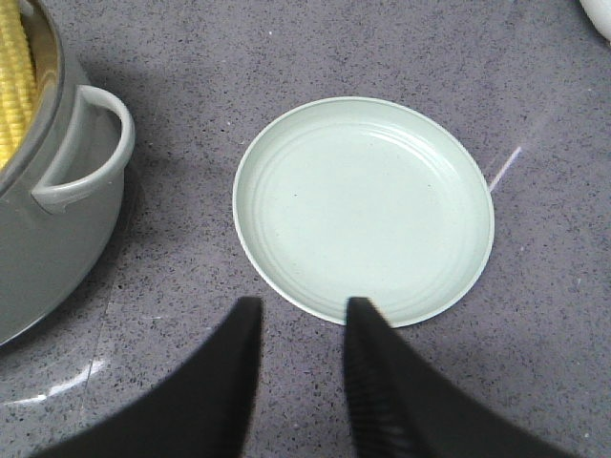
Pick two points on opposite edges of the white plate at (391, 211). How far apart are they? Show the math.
Real span ~ 19.8 cm
Opposite edges: (233, 204), (492, 217)
Span in the image = sqrt((492 - 233)**2 + (217 - 204)**2) = 259 px
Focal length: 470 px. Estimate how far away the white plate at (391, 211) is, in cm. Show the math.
Depth = focal length * real span / span in the image = 470 * 19.8 / 259 = 35.9 cm
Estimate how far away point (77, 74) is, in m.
0.277
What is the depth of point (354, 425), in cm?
10.5
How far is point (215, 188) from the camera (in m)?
0.394
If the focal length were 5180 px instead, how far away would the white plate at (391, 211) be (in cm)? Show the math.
Depth = focal length * real span / span in the image = 5180 * 19.8 / 259 = 396.0 cm
